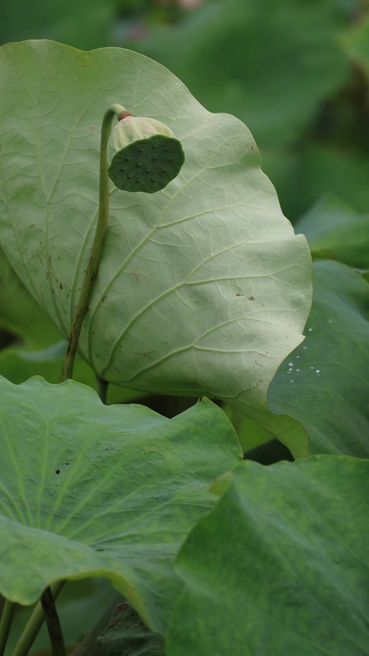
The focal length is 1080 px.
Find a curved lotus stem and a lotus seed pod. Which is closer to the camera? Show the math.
Curved lotus stem: at (96, 243), depth ~ 134.5 cm
Lotus seed pod: at (144, 155), depth ~ 116.1 cm
Depths: 116.1 < 134.5
Closer to the camera: lotus seed pod
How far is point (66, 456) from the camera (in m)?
1.166
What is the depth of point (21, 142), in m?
1.394
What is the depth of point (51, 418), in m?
1.198
